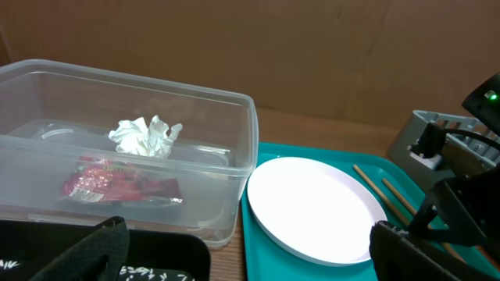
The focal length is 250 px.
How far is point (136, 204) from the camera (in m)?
0.263
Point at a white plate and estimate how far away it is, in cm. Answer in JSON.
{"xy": [316, 210], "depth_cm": 34.0}
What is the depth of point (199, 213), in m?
0.267
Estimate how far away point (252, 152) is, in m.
0.252
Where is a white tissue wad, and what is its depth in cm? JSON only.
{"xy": [141, 140], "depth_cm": 32.8}
